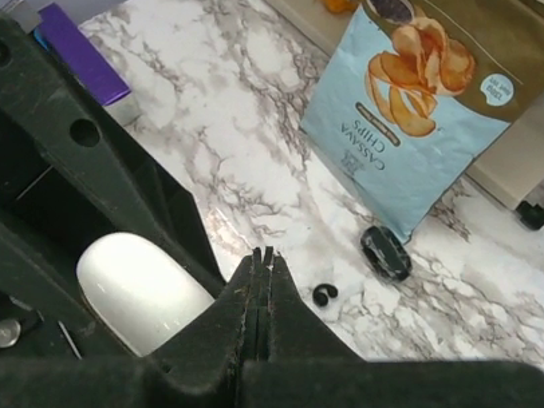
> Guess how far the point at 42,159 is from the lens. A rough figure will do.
Approximately 19 centimeters
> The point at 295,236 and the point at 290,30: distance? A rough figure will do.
Approximately 30 centimeters
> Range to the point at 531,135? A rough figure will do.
Approximately 60 centimeters
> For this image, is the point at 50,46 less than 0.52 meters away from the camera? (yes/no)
No
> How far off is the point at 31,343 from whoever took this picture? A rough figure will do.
Approximately 55 centimeters
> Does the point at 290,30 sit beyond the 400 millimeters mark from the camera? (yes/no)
Yes
